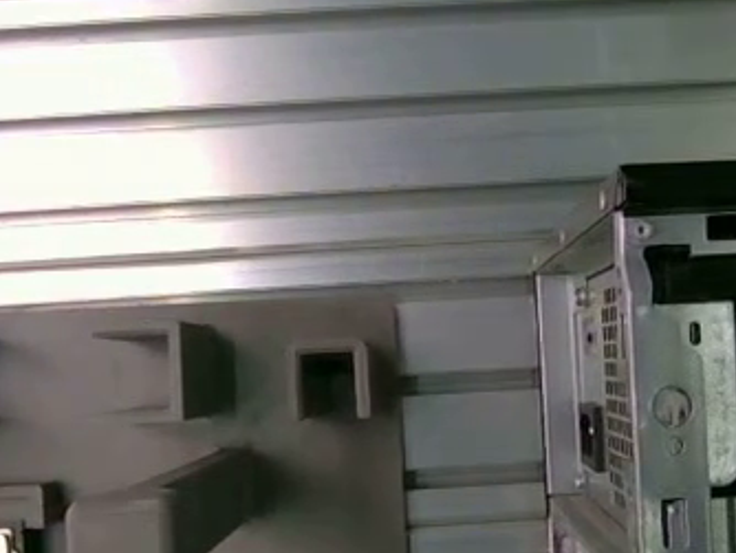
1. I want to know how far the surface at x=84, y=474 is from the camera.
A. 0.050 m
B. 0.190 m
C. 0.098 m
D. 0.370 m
D.
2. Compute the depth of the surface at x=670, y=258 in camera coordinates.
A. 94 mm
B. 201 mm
B.
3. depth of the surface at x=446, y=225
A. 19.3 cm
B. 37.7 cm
B.
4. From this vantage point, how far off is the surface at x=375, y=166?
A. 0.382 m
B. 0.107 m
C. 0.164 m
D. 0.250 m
A.
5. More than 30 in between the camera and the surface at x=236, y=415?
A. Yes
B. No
B.
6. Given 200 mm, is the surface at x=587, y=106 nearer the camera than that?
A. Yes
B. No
B.
